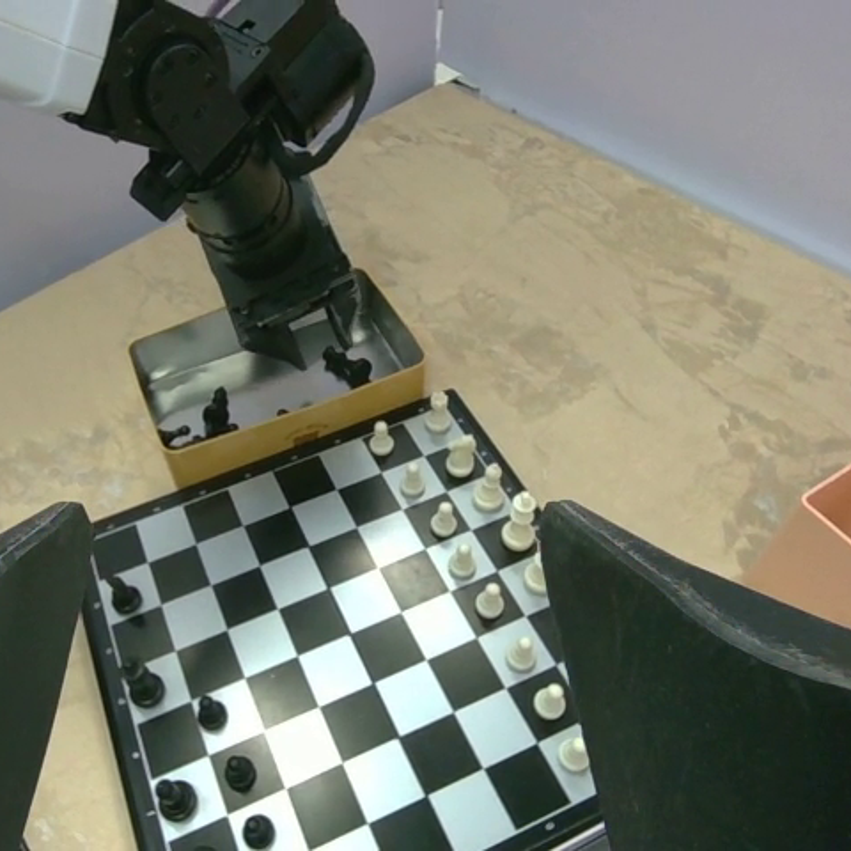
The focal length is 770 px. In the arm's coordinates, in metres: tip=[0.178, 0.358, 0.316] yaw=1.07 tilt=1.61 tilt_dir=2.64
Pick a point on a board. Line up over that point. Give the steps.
Board: at (304, 619)
Where the gripper would land: below the image
Gap right in the image ≈ -0.032 m
Gap up in the image ≈ 0.125 m
Image right, in the arm's axes = (cos(yaw), sin(yaw)) = (cos(1.07), sin(1.07)) = (0.480, 0.877)
Image up, in the arm's axes = (-sin(yaw), cos(yaw)) = (-0.877, 0.480)
Move = gap right × image right + gap up × image up = -0.032 × (0.480, 0.877) + 0.125 × (-0.877, 0.480) = (-0.125, 0.032) m
New position = tip + move = (0.178, 0.358) + (-0.125, 0.032) = (0.053, 0.390) m
Distance to move = √((-0.125)² + 0.032²) = 0.129 m
Lined up before moving (within 0.02 m)? 0.129 ≥ 0.02, so no
